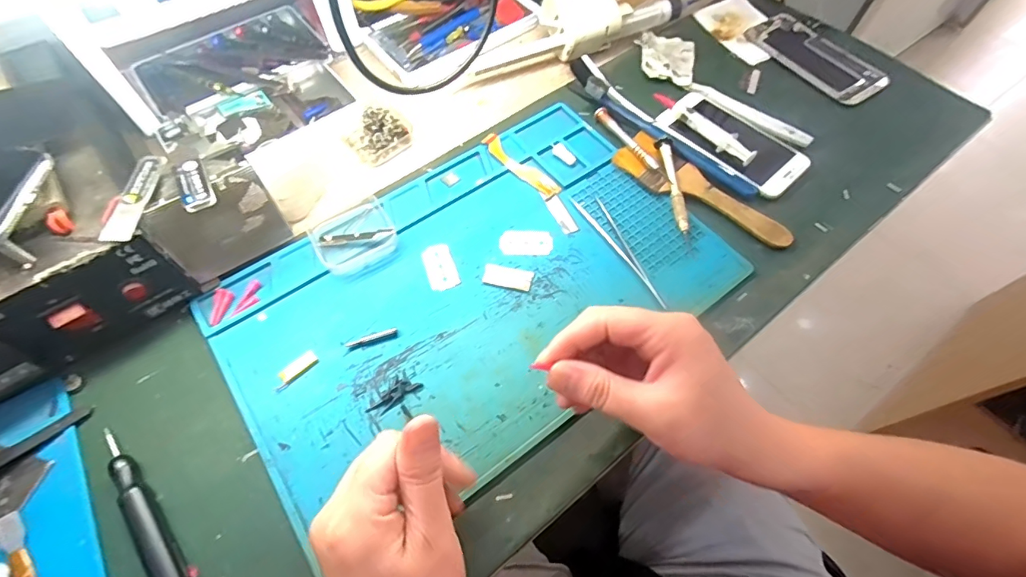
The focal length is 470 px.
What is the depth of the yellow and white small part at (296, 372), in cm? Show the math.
Edges: (276, 389), (317, 356)
Physical size: about 3.8 cm
Apparent size = sqrt((317 - 276)^2 + (389 - 356)^2) = 53 px
Depth = focal length * physical size / apparent size = 470 * 3.8 / 53 = 33.7 cm
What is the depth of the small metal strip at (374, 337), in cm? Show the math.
Edges: (345, 347), (398, 330)
Physical size: about 4.1 cm
Apparent size = sqrt((398 - 345)^2 + (347 - 330)^2) = 56 px
Depth = focal length * physical size / apparent size = 470 * 4.1 / 56 = 34.4 cm
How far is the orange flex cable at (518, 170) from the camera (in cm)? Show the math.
Edges: (485, 137), (556, 195)
Physical size: about 8.5 cm
Apparent size = sqrt((556 - 485)^2 + (195 - 137)^2) = 92 px
Depth = focal length * physical size / apparent size = 470 * 8.5 / 92 = 43.4 cm
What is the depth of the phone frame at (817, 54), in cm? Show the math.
Edges: (760, 24), (874, 95)
Physical size: about 14.6 cm
Apparent size = sqrt((874 - 760)^2 + (95 - 24)^2) = 134 px
Depth = focal length * physical size / apparent size = 470 * 14.6 / 134 = 51.2 cm
